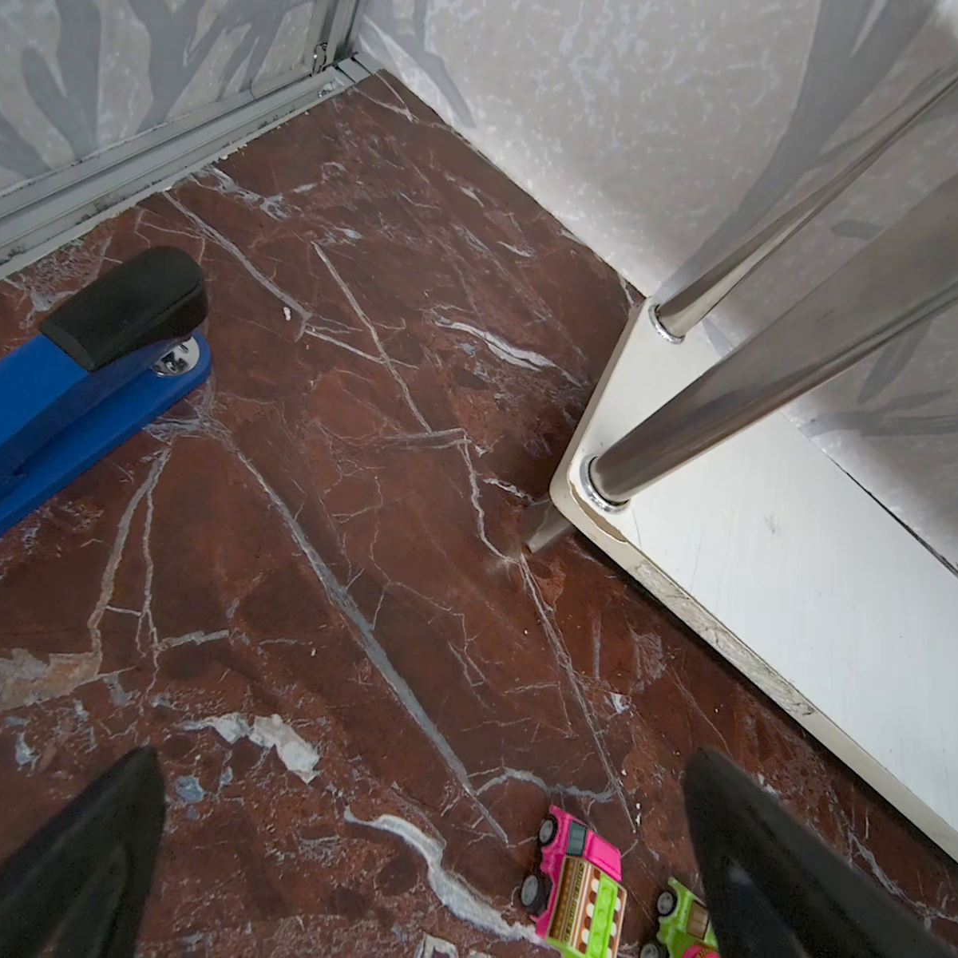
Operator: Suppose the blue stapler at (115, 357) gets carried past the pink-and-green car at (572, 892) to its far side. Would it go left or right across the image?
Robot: Right
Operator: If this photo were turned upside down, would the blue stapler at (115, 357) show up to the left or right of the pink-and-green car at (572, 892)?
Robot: Right
